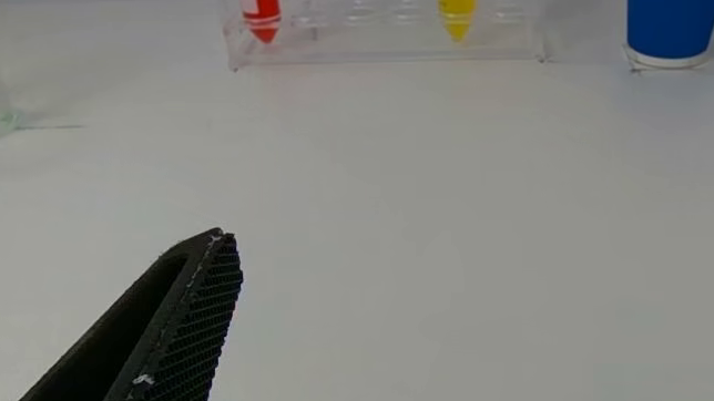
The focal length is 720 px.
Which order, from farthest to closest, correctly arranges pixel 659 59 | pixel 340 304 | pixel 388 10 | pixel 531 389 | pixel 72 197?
1. pixel 388 10
2. pixel 659 59
3. pixel 72 197
4. pixel 340 304
5. pixel 531 389

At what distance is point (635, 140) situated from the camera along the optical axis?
431mm

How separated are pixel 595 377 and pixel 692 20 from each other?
0.312 metres

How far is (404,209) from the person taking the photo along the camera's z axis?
15.52 inches

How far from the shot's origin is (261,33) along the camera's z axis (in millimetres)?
570

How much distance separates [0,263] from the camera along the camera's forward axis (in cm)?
39.1

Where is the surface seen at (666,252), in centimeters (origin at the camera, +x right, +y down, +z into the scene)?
(15.3, 2.5, 34.0)

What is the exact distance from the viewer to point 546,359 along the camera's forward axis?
0.290 metres

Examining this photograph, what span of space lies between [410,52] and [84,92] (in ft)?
0.786

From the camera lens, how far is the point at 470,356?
0.973ft

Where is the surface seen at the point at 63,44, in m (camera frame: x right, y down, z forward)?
(-0.239, -0.127, 0.652)

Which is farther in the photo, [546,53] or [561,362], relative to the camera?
[546,53]

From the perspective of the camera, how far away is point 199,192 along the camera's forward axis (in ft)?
1.415

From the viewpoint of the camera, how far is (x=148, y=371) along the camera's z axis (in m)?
0.092

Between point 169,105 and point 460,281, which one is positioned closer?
point 460,281

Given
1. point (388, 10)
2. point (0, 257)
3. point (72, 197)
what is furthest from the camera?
point (388, 10)

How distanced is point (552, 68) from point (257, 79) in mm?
217

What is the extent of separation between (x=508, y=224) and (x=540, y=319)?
74 millimetres

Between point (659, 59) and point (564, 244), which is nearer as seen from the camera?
point (564, 244)

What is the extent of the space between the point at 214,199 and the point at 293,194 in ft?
0.145

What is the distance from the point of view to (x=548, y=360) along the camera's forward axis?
28.9 centimetres

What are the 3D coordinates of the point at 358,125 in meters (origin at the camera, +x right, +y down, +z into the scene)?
(0.003, -0.048, 0.481)

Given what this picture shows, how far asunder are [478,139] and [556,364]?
0.638 ft
